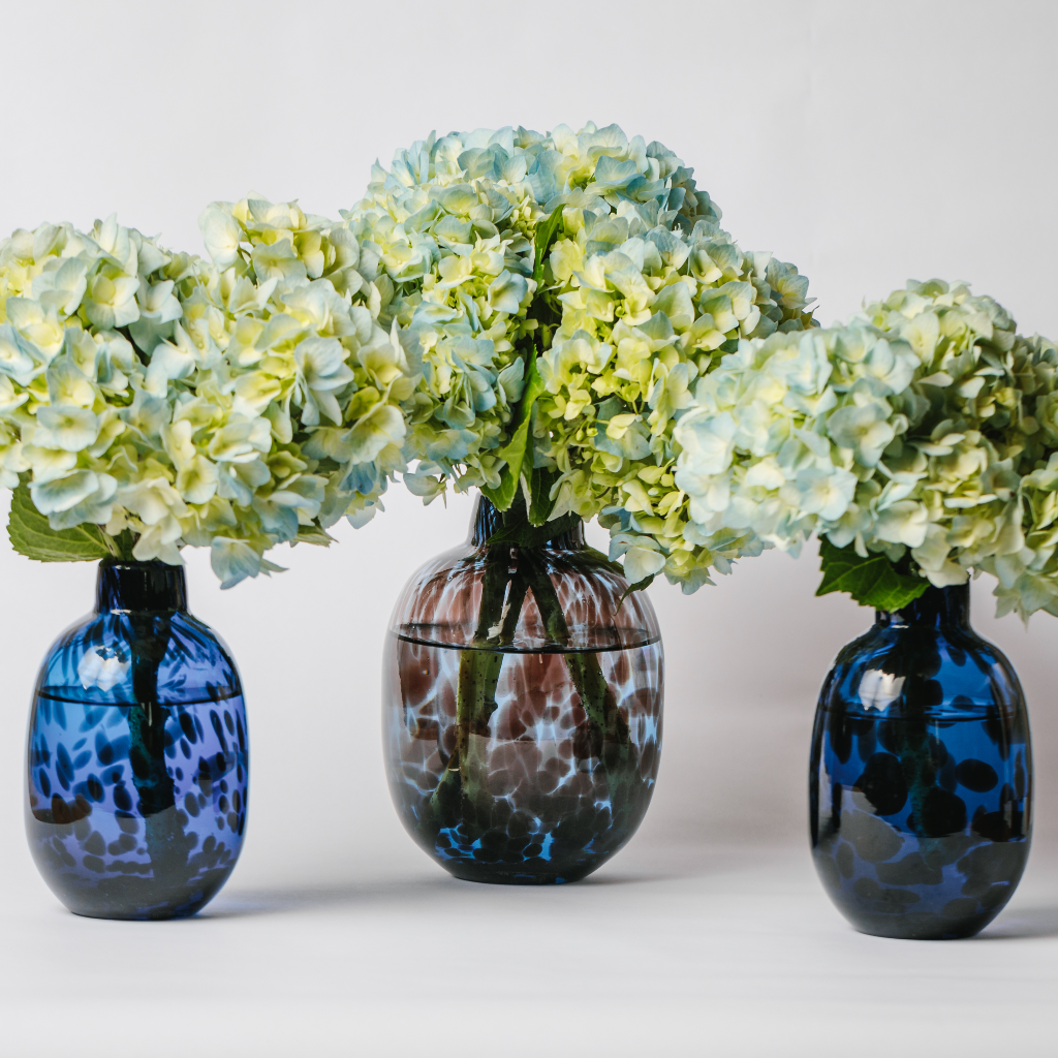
(1) Depth to the green leaf seen at (518, 444), please.
Solution: About 1.29 m from the camera.
(2) Camera-to-dark navy glass vase seen at (523, 709) range?
Solution: 1.39 m.
(3) Camera distance of the green stem in water seen at (478, 685)?
Solution: Around 1.39 m.
(4) distance from camera to the cluster of small florets seen at (501, 271)?
Solution: Somewhere near 1.28 m.
(5) I'd like the distance from the camera to the spot at (159, 680).
Solution: Roughly 1.30 m from the viewpoint.
